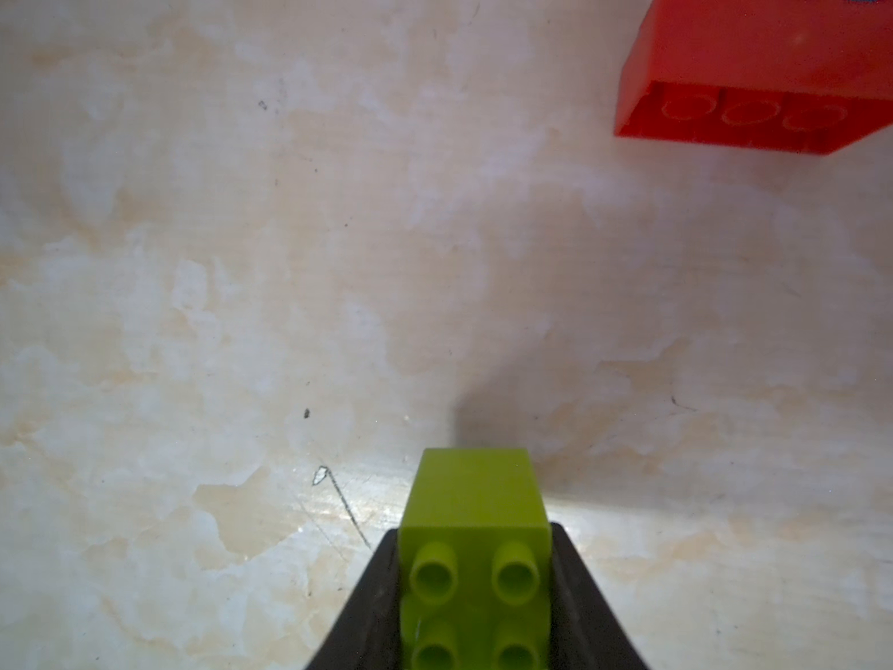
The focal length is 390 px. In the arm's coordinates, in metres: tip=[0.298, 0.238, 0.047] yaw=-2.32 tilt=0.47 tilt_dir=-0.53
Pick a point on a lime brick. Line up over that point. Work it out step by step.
Lime brick: at (476, 505)
Spot straight below the gripper: (478, 549)
Offset right in the picture ≈ 0.000 m
Offset up in the picture ≈ 0.013 m
Picture right, in the arm's axes = (cos(yaw), sin(yaw)) = (cos(-2.32), sin(-2.32)) = (-0.681, -0.732)
Picture up, in the arm's axes = (-sin(yaw), cos(yaw)) = (0.732, -0.681)
Move = offset right × picture right + offset up × picture up = 0.000 × (-0.681, -0.732) + 0.013 × (0.732, -0.681) = (0.010, -0.009) m
New position = tip + move = (0.298, 0.238) + (0.010, -0.009) = (0.308, 0.229) m
Distance to move = √(0.010² + (-0.009)²) = 0.013 m
Lined up before moving (within 0.02 m)? 0.013 < 0.02, so yes
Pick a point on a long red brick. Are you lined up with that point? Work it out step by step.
Long red brick: at (786, 66)
Spot straight below the gripper: (478, 549)
Offset right in the picture ≈ 0.073 m
Offset up in the picture ≈ 0.110 m
Picture right, in the arm's axes = (cos(yaw), sin(yaw)) = (cos(-2.32), sin(-2.32)) = (-0.681, -0.732)
Picture up, in the arm's axes = (-sin(yaw), cos(yaw)) = (0.732, -0.681)
Move = offset right × picture right + offset up × picture up = 0.073 × (-0.681, -0.732) + 0.110 × (0.732, -0.681) = (0.031, -0.128) m
New position = tip + move = (0.298, 0.238) + (0.031, -0.128) = (0.329, 0.110) m
Distance to move = √(0.031² + (-0.128)²) = 0.132 m
Lined up (within 0.02 m)? 0.132 ≥ 0.02, so no
